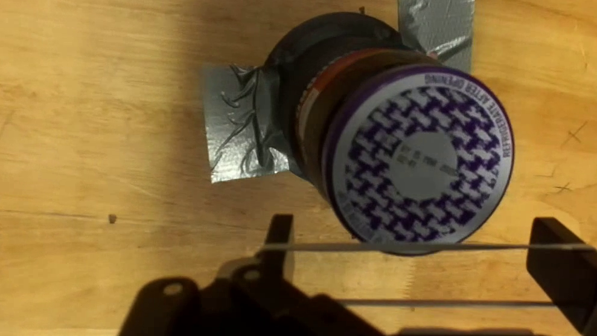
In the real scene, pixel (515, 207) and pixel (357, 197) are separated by 21.7 cm, point to point.
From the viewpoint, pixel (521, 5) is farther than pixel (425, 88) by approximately 13.3 cm.
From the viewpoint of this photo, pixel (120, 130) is 26.6 cm away.
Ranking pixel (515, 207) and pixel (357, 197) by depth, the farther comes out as pixel (515, 207).
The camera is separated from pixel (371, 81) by 14.0 cm.
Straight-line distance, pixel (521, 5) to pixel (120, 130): 25.5 cm.
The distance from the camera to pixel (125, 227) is 28.3 cm.
